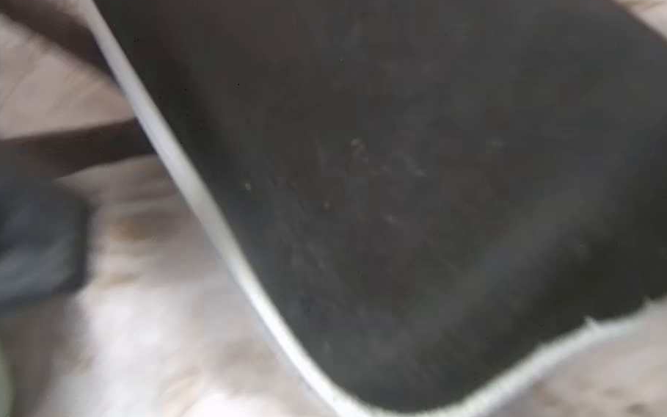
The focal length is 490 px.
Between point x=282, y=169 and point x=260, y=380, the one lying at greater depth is point x=260, y=380.
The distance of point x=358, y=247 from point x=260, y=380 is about 5.6 cm.
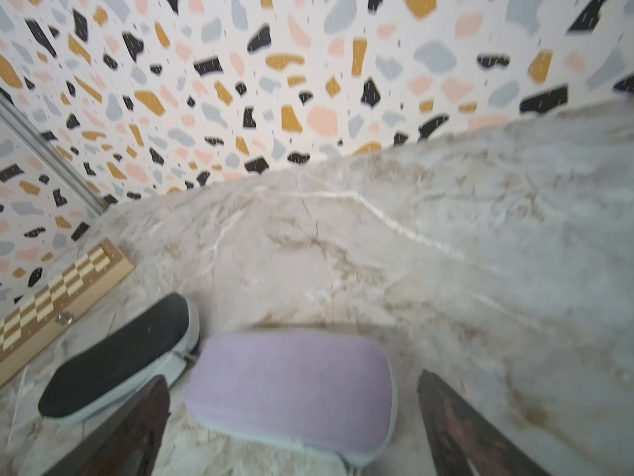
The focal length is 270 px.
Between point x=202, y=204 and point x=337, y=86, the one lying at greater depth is point x=202, y=204.
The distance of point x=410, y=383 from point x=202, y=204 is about 48.2 cm.
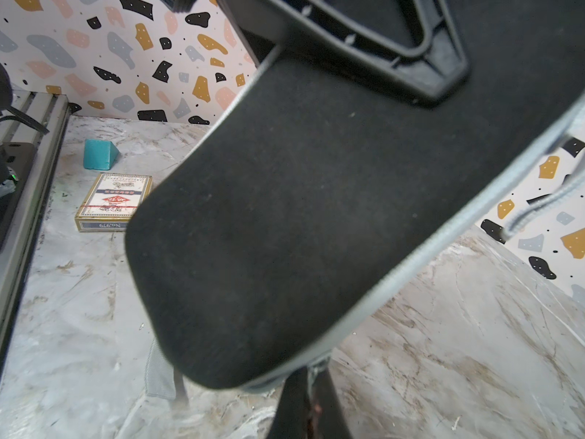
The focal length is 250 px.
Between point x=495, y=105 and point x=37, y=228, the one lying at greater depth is point x=37, y=228.
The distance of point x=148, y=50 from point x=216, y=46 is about 13.9 cm.
